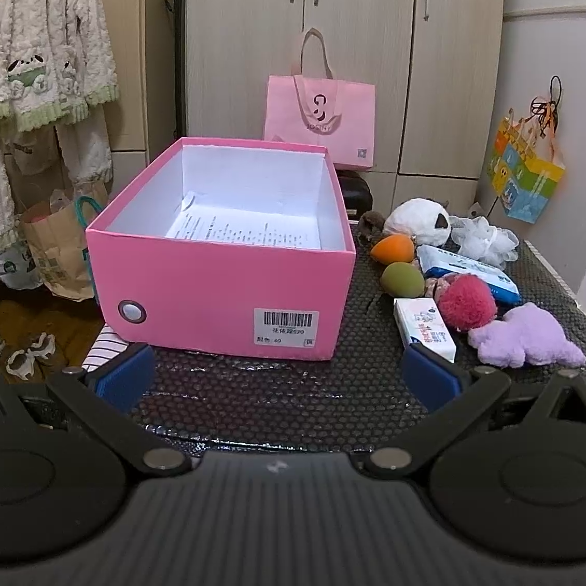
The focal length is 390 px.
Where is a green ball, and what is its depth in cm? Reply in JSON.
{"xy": [403, 280], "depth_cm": 37.9}
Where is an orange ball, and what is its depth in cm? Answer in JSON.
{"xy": [394, 248], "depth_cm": 44.2}
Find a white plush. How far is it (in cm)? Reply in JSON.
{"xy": [420, 217], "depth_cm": 45.1}
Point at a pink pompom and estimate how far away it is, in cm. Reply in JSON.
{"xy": [466, 304], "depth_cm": 33.5}
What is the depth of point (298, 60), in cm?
105.0
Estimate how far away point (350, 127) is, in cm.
103.8
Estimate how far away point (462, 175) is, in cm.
126.6
